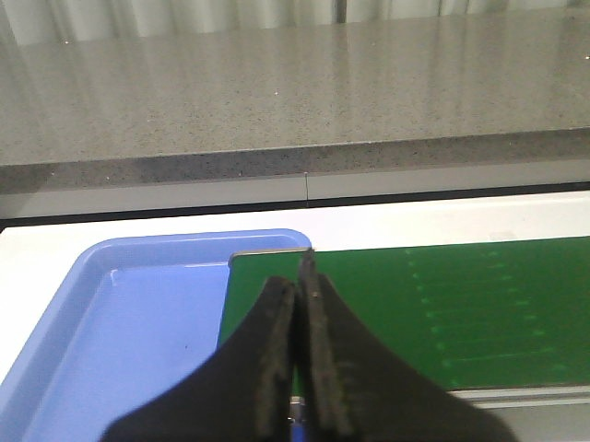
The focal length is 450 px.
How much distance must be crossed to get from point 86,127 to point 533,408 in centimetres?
62.6

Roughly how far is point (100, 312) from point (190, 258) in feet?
0.356

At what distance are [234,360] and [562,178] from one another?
2.081 ft

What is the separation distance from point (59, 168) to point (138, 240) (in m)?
0.153

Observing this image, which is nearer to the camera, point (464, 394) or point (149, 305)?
point (464, 394)

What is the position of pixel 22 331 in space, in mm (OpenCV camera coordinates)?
(-277, 132, 461)

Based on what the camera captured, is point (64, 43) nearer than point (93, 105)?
No

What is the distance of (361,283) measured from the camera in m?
0.394

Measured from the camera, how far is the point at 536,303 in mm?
363

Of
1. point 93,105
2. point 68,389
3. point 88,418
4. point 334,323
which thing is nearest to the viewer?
point 334,323

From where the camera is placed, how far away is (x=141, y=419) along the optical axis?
59 mm

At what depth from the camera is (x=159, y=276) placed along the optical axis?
51.7 centimetres

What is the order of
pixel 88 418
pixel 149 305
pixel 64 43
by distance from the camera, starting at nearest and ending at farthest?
1. pixel 88 418
2. pixel 149 305
3. pixel 64 43

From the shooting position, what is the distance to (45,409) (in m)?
0.383

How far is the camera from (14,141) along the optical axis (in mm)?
629

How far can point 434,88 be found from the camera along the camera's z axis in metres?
0.690

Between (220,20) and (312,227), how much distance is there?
0.729 metres

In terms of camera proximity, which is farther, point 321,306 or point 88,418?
point 88,418

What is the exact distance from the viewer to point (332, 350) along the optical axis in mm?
76

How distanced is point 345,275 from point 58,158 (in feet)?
1.317

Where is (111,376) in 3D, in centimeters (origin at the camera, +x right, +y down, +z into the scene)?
(-16.6, 15.8, 40.9)

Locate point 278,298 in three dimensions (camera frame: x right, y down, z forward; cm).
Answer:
(-0.4, 2.2, 9.9)

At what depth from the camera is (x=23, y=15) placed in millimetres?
1064
